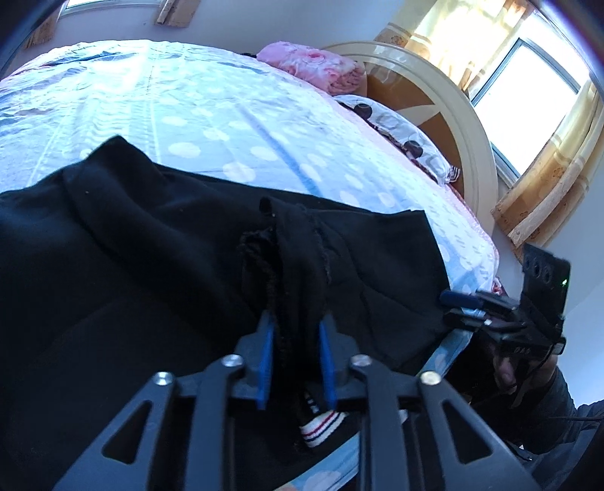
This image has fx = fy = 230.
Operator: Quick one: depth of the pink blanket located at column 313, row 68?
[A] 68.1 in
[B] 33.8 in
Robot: [B]
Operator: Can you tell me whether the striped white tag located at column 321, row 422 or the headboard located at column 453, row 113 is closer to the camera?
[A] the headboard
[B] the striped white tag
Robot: [B]
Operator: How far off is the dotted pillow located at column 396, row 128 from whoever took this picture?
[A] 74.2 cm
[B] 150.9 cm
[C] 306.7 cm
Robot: [A]
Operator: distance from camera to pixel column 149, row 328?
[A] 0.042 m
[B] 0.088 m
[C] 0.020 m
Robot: [B]
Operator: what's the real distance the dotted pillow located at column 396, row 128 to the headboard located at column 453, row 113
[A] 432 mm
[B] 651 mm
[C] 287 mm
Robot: [A]
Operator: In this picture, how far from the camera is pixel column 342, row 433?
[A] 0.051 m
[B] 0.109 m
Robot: [B]
